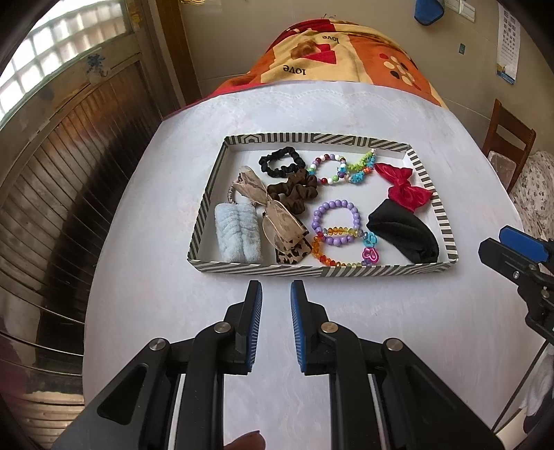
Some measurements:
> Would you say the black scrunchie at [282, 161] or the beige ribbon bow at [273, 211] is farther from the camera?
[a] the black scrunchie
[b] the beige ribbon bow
a
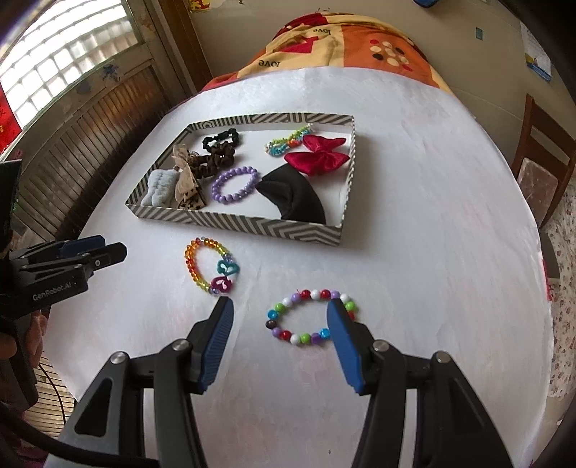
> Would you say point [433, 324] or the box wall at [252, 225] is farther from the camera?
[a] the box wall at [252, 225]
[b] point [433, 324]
a
